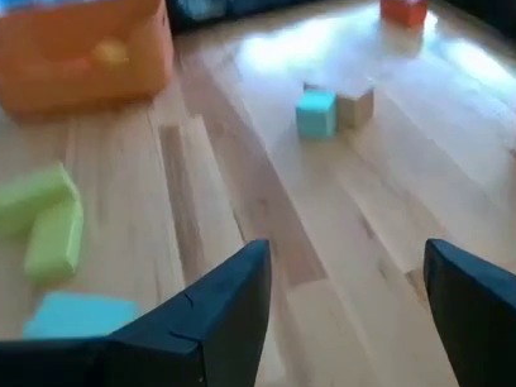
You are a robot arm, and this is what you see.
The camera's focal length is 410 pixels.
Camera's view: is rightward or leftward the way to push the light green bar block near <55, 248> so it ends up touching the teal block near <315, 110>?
rightward
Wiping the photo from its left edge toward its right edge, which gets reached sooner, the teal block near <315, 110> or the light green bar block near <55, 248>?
the light green bar block
